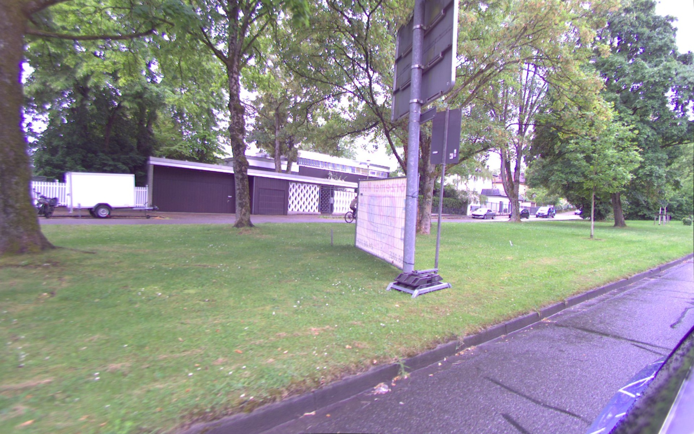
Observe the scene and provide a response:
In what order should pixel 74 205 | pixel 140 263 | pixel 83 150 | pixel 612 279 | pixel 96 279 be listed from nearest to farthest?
1. pixel 96 279
2. pixel 140 263
3. pixel 612 279
4. pixel 74 205
5. pixel 83 150

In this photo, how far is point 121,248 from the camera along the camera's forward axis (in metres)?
7.45

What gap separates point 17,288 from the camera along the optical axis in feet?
14.8

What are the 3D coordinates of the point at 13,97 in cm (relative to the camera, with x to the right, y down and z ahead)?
(-510, -172, 556)

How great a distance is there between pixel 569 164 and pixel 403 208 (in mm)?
24543

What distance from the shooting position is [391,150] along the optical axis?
145 ft

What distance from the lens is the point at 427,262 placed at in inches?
316

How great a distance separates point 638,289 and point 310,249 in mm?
7035

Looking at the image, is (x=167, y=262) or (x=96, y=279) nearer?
(x=96, y=279)

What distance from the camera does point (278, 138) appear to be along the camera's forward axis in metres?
30.4

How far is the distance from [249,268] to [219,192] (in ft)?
74.9

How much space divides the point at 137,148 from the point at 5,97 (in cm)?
2177

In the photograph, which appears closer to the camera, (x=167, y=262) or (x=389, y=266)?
(x=167, y=262)

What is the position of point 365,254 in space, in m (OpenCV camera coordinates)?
(0.54, 0.95, 8.42)

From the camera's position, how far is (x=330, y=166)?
41114 mm

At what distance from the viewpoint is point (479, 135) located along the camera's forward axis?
1339 centimetres

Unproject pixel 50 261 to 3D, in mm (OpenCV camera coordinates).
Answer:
(-4636, 746, 5692)

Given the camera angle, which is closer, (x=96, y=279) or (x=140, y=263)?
(x=96, y=279)

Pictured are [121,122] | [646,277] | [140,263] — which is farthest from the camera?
[121,122]

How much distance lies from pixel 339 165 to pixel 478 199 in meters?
28.3

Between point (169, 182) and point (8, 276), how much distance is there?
21919 millimetres

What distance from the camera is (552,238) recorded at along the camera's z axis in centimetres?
1547

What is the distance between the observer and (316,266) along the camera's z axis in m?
6.84
